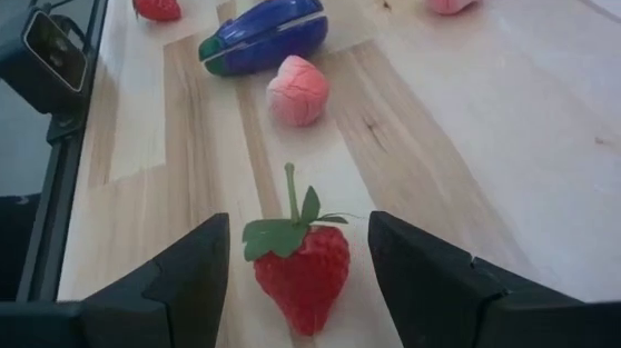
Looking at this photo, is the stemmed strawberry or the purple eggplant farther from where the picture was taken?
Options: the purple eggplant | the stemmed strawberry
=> the purple eggplant
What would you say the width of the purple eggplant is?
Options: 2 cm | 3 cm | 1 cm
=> 3 cm
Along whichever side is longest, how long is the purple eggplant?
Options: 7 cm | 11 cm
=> 7 cm
